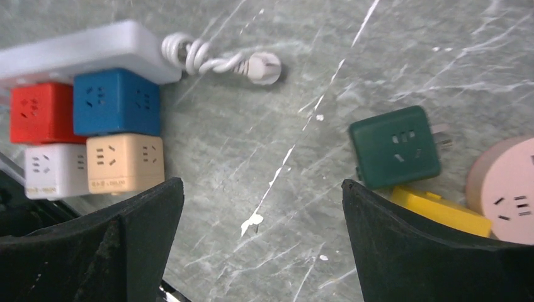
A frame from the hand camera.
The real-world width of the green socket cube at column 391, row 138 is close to 0.056 meters.
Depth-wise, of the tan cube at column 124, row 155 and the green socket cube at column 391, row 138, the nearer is the green socket cube.
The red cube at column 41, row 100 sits 0.276 meters from the camera.
